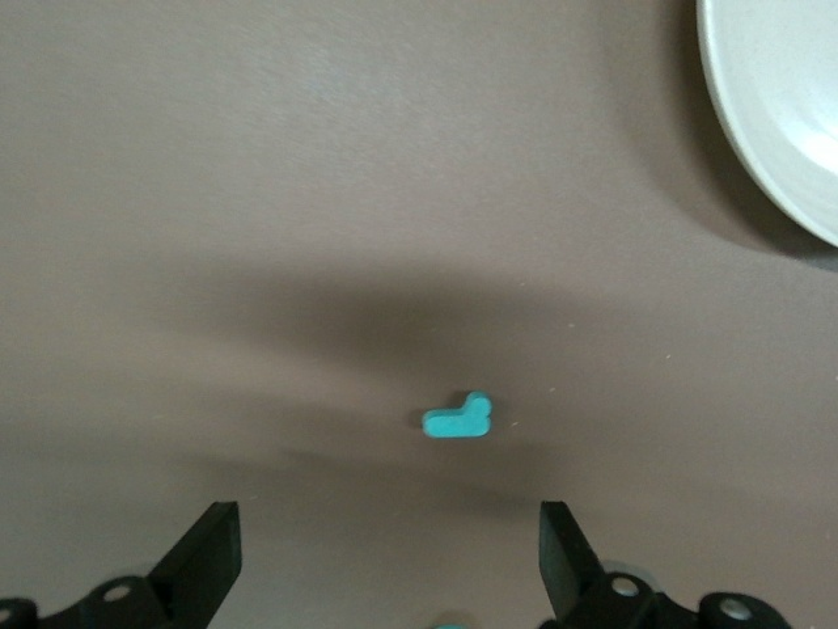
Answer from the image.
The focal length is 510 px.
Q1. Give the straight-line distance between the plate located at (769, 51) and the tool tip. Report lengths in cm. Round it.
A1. 21 centimetres

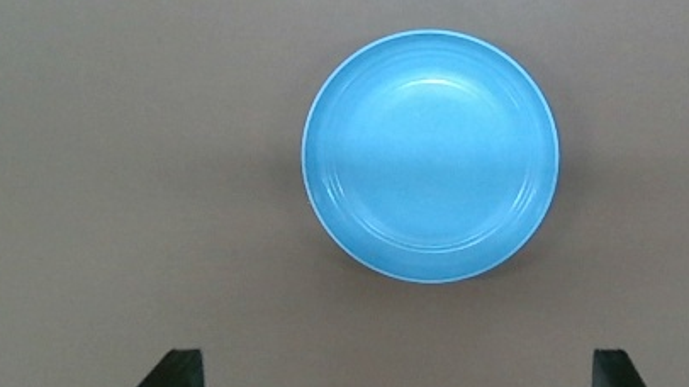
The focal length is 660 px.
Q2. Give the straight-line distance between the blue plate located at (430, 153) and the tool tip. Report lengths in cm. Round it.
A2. 36 centimetres

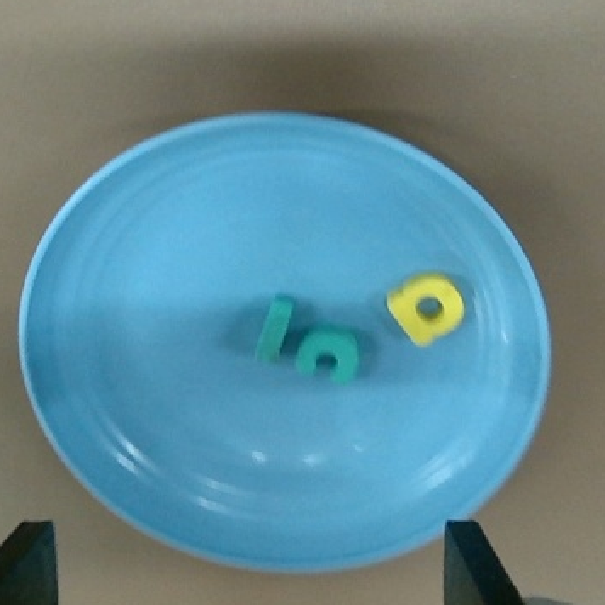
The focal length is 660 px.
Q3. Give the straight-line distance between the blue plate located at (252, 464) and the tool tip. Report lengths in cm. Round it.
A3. 13 centimetres

